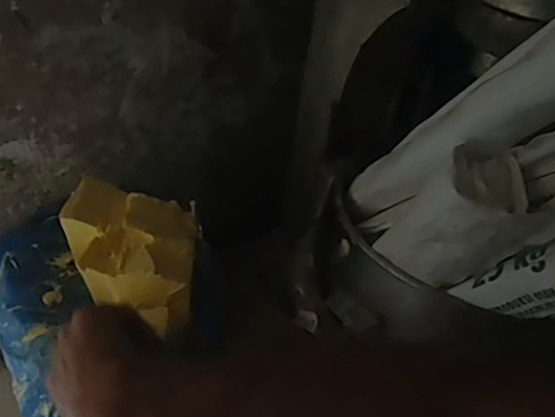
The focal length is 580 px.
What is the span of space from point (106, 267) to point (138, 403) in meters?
0.362

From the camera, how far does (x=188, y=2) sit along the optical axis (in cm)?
81.3

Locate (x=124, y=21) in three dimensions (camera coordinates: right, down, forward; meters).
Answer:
(-0.192, -0.231, 0.765)

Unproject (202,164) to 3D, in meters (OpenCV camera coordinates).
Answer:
(-0.116, -0.065, 0.923)

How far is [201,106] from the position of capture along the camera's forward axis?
2.905 ft

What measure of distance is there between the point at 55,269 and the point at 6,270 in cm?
5.8

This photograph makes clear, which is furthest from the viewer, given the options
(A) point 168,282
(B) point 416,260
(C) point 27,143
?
(C) point 27,143

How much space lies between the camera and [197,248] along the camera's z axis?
0.737 metres

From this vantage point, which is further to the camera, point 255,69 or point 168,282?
point 255,69

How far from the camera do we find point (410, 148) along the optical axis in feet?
1.759

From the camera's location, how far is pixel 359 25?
0.706 m

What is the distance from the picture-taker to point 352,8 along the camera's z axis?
70.3 centimetres

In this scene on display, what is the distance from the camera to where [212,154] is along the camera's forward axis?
928 millimetres

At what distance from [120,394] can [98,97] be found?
53.2 centimetres

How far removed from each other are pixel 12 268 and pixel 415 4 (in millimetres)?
624

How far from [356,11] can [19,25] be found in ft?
1.269

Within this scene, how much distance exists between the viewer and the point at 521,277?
48.3cm

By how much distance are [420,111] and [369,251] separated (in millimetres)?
310

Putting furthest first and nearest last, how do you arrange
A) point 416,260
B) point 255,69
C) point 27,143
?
point 255,69
point 27,143
point 416,260

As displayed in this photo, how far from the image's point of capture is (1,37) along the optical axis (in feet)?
2.267

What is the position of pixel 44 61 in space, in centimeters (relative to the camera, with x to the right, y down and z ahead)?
(-28.1, -17.3, 73.0)

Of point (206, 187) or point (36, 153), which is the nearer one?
point (36, 153)

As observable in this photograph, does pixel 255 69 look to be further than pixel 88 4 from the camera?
Yes
